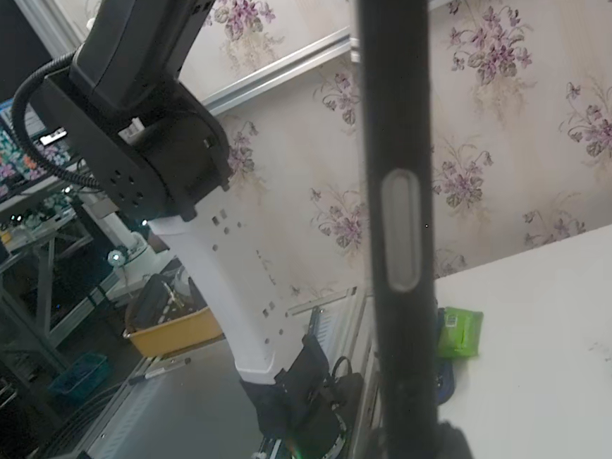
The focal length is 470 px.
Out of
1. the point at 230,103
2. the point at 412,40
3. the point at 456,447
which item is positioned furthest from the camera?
the point at 230,103

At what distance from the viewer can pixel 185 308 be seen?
1019mm

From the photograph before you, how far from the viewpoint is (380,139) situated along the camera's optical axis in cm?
6.6

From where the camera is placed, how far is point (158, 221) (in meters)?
0.476

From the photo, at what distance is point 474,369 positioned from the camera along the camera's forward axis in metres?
0.569

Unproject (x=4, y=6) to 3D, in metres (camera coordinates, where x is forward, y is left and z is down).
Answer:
(0.867, 0.480, -0.346)

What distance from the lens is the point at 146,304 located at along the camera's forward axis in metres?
1.052

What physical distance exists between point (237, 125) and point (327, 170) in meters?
0.161

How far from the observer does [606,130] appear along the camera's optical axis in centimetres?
62.8

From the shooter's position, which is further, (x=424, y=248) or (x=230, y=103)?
(x=230, y=103)

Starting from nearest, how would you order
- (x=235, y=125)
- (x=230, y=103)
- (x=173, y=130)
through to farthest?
1. (x=173, y=130)
2. (x=230, y=103)
3. (x=235, y=125)

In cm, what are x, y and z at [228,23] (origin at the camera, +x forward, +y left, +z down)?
(72.6, 11.1, -28.9)

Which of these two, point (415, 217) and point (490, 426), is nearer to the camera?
point (415, 217)

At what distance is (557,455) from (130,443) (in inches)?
26.99

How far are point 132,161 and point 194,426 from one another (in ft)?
1.675

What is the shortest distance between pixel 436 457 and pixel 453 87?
66.2 cm

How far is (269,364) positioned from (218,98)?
1.299 ft

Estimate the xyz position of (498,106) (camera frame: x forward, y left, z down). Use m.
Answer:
(0.662, -0.290, -0.173)

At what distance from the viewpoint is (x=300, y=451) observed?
0.570m

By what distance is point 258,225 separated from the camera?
0.886 m

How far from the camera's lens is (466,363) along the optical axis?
23.03 inches

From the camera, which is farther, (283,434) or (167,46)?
(283,434)

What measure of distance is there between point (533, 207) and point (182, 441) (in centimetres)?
63.8
